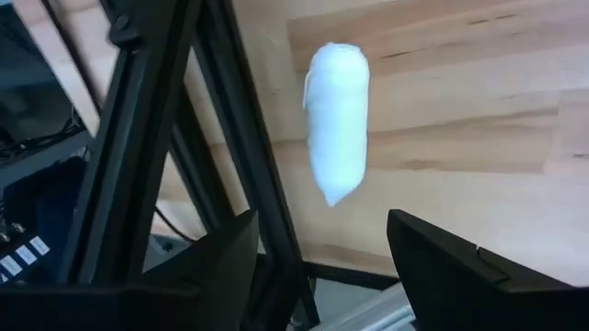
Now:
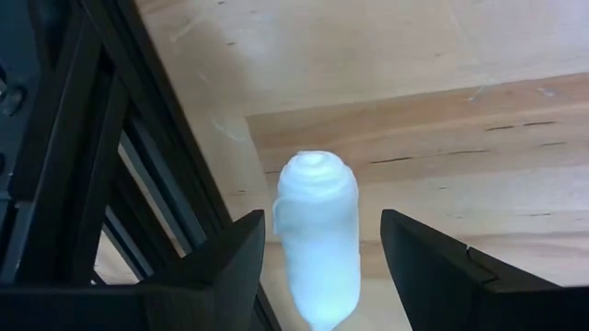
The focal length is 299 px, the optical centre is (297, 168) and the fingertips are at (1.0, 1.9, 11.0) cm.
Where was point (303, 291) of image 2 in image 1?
[321, 155]
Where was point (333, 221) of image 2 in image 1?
[349, 89]
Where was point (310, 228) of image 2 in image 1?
[332, 97]
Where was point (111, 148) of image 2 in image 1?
[186, 46]
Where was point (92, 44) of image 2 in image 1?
out of view
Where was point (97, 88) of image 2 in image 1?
out of view
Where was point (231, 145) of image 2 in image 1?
[271, 48]
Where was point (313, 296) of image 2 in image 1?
[329, 161]
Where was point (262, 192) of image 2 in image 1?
[292, 90]
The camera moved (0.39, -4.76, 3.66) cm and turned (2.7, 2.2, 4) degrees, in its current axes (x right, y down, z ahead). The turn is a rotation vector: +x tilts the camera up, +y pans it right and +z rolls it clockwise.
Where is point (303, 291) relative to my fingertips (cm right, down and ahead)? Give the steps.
In image 1: (321, 155)
Lens distortion: small
Without the rotation = (321, 155) rotated by (-2.7, -2.2, -4) degrees = (309, 168)
Shift in y = 168 - 291 = -123 px
Pixels from centre = 168 - 168 = 0 px
Depth = (focal length · move down - pixels from centre · move ahead) / shift = (299 · (-4.76) - 0 · 3.66) / (-123) = (-1423.24 - 0) / (-123) = -1423.24 / (-123) = 11.6 cm
Right of the camera = (x - centre x) · depth / focal length = (303 - 297) · 11.6 / 299 = 0.2 cm
Down from the camera = (y - centre y) · depth / focal length = (291 - 168) · 11.6 / 299 = 4.8 cm
From the fingertips = (right, down, depth) - fingertips = (0.2, 4.8, 11.6) - (1.0, 1.9, 11.0) = (-0.8, 2.9, 0.6) cm
Would closing now pinch that exact spot? no
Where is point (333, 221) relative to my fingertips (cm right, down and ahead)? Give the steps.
In image 1: (349, 89)
Lens distortion: small
Without the rotation = (349, 89) rotated by (-2.7, -2.2, -4) degrees = (332, 101)
Shift in y = 101 - 221 = -120 px
Pixels from centre = 101 - 168 = -67 px
Depth = (focal length · move down - pixels from centre · move ahead) / shift = (299 · (-4.76) - (-67) · 3.66) / (-120) = (-1423.24 - (-245.22)) / (-120) = -1178.02 / (-120) = 9.8 cm
Right of the camera = (x - centre x) · depth / focal length = (333 - 297) · 9.8 / 299 = 1.2 cm
Down from the camera = (y - centre y) · depth / focal length = (221 - 168) · 9.8 / 299 = 1.7 cm
From the fingertips = (right, down, depth) - fingertips = (1.2, 1.7, 9.8) - (1.0, 1.9, 11.0) = (0.2, -0.2, -1.2) cm
Would closing now pinch that exact spot? yes
